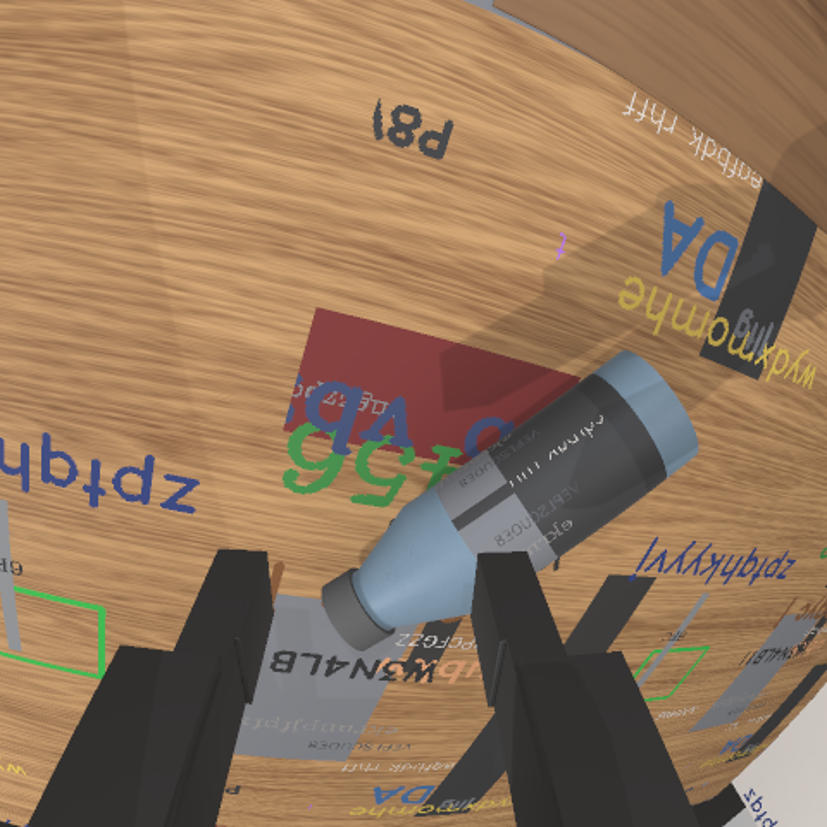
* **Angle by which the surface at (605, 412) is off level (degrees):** 63 deg
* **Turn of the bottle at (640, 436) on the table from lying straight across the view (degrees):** 33 deg
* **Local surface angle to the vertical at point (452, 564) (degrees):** 57 deg
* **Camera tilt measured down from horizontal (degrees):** 61 deg
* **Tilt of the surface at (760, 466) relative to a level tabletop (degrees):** 0 deg
